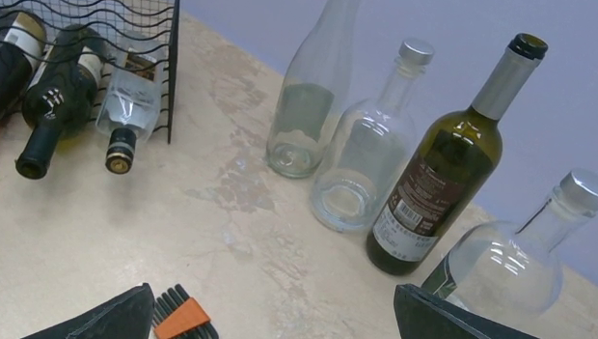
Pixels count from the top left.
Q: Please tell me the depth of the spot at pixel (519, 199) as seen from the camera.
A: 62.6 cm
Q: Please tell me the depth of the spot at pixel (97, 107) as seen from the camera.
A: 56.9 cm
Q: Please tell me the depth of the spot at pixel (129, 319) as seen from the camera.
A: 11.6 cm
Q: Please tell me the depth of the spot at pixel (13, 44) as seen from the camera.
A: 53.4 cm
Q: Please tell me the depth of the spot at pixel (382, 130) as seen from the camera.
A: 46.8 cm
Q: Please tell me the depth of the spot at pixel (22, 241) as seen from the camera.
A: 41.6 cm
